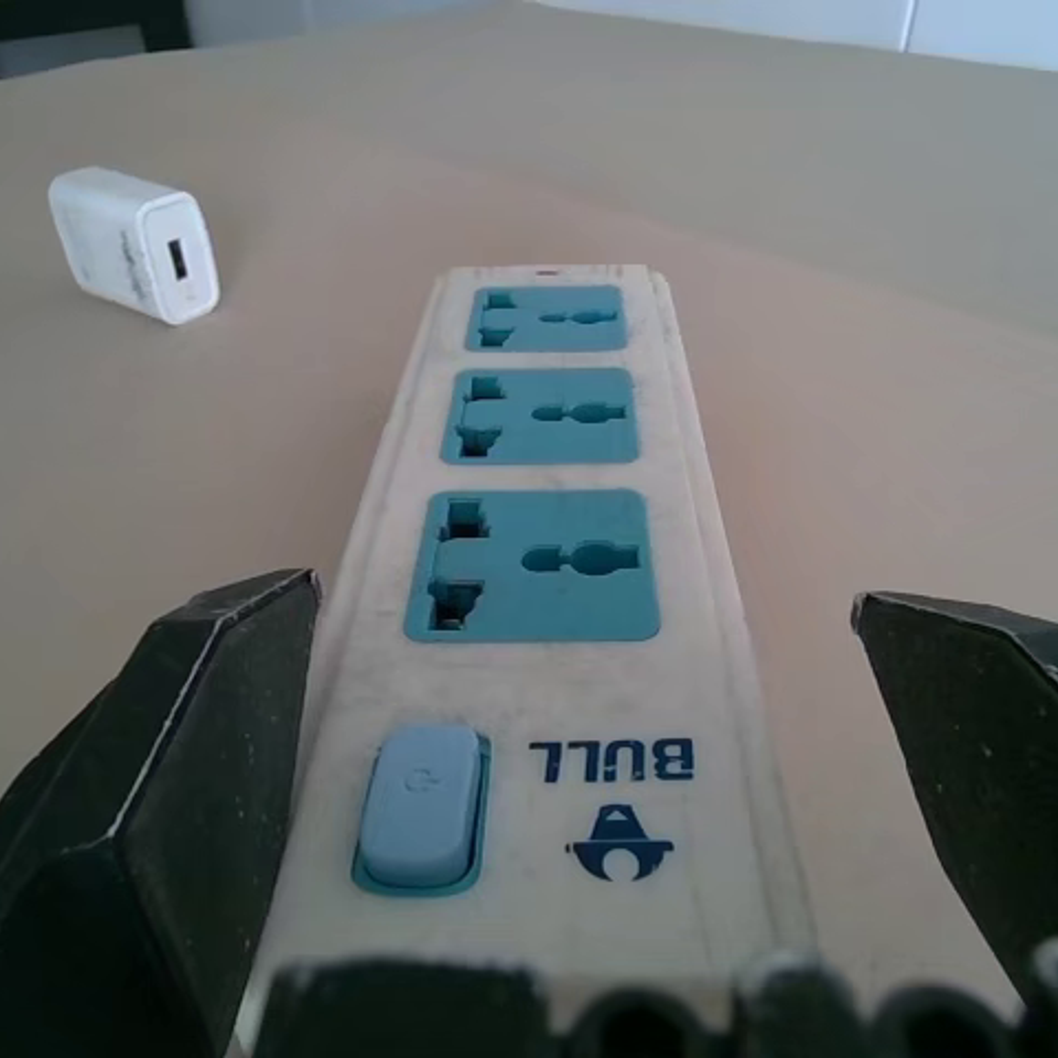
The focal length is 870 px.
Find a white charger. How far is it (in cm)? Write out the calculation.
Pixel: (139, 245)
Endpoints: (52, 219), (216, 270)
Size in pixels = √((216 − 52)² + (270 − 219)²) = 172 px
Real size ≈ 5.5 cm
Distance = focal length × real size / size in pixels = 870 × 5.5 / 172 = 27.8 cm
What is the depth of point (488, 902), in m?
0.082
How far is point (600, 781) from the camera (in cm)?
9.4
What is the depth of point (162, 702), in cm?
6.6
